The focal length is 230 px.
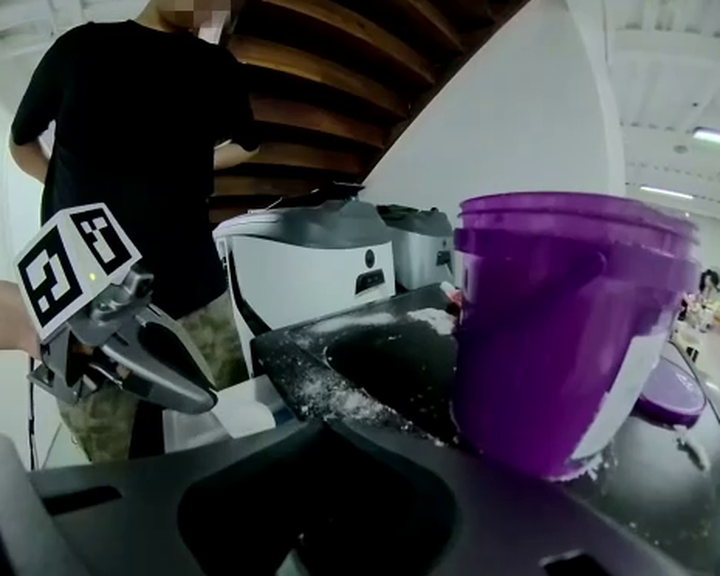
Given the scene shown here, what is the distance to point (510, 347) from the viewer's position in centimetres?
12.2

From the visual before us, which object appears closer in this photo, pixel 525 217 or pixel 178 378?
pixel 525 217

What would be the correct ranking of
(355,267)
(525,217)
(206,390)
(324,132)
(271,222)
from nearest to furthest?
(525,217) → (206,390) → (271,222) → (355,267) → (324,132)

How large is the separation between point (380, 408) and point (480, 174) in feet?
4.922

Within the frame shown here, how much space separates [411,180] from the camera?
1.594 m

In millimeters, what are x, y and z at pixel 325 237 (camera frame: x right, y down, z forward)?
(-81, -123, 561)

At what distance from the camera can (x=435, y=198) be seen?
149.9 centimetres

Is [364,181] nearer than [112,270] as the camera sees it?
No

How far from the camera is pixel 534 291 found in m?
0.104

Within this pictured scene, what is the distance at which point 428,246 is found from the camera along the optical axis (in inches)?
44.63

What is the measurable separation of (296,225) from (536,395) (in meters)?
0.543

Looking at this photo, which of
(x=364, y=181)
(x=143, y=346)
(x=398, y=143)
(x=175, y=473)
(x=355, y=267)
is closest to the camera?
(x=175, y=473)

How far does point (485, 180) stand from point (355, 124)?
87.5cm

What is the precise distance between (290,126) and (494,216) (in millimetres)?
1396

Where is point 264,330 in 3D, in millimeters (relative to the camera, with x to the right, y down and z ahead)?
(-259, 115, 589)

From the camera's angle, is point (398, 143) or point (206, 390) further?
point (398, 143)

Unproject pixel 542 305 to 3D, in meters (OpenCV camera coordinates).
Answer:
(0.090, 0.007, 0.102)

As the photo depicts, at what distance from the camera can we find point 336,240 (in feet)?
1.896

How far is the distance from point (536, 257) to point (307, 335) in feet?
0.979

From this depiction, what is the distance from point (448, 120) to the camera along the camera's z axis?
1.297 m

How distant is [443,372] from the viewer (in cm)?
24.8

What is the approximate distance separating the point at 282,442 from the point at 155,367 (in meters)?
0.141

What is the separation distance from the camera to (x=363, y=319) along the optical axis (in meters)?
0.400
